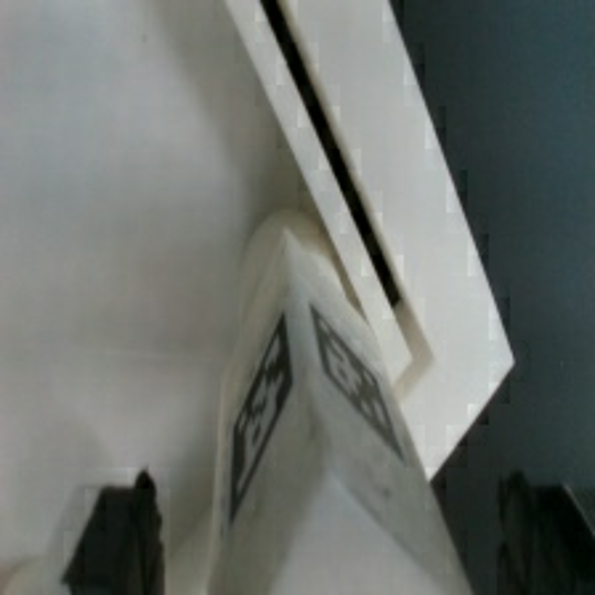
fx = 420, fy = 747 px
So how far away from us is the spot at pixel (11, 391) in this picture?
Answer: Approximately 13.6 centimetres.
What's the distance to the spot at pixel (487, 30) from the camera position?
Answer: The spot at pixel (487, 30) sits about 13.9 centimetres away.
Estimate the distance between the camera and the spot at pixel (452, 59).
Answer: 13.9 centimetres or so.
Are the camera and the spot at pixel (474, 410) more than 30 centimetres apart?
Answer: No.
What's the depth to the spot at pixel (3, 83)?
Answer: 11.9 centimetres or so.
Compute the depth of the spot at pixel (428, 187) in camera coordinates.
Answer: The spot at pixel (428, 187) sits about 11.3 centimetres away.
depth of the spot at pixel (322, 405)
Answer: It's 6.1 centimetres away.
